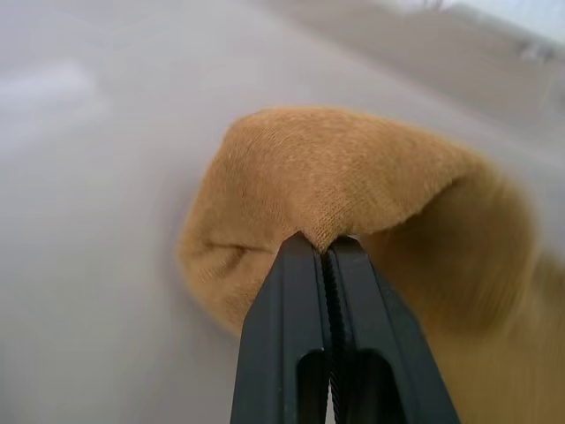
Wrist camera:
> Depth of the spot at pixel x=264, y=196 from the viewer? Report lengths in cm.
Approx. 10.4 centimeters
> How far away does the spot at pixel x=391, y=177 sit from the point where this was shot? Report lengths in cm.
Approx. 8.8 centimeters
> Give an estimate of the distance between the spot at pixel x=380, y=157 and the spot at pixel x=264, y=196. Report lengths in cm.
Approx. 3.6 centimeters
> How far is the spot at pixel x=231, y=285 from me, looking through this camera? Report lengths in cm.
Approx. 11.6 centimeters
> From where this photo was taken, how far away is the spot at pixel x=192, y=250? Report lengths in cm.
Approx. 12.7 centimeters
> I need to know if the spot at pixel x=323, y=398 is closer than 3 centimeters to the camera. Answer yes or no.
No
